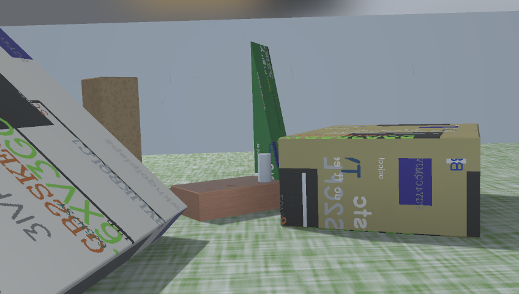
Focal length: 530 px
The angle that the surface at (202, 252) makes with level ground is 0 deg.
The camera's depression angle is 5 deg.
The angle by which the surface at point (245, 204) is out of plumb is 0 deg.
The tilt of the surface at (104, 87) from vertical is 0 deg.
